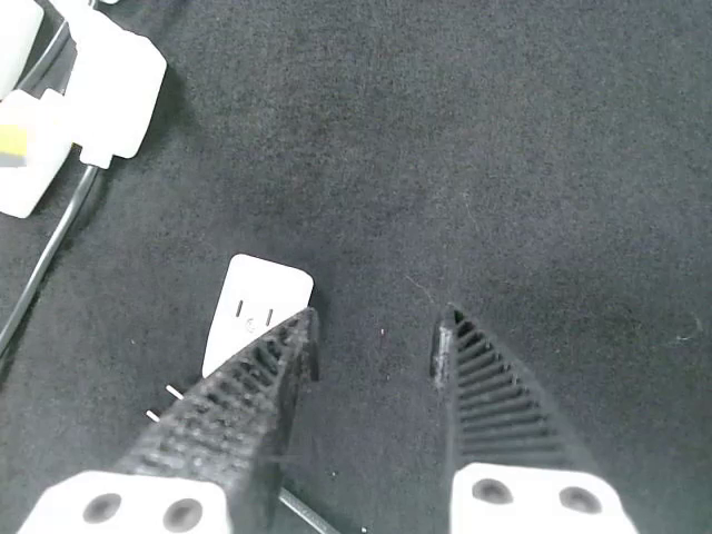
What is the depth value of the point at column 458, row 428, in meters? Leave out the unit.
0.090
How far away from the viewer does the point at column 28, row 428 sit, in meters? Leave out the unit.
0.209
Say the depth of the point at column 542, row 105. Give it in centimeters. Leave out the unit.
19.3
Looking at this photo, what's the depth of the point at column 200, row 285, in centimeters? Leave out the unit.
20.5
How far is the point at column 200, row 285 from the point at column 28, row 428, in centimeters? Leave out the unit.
9.4
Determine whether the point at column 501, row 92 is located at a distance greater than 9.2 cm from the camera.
yep
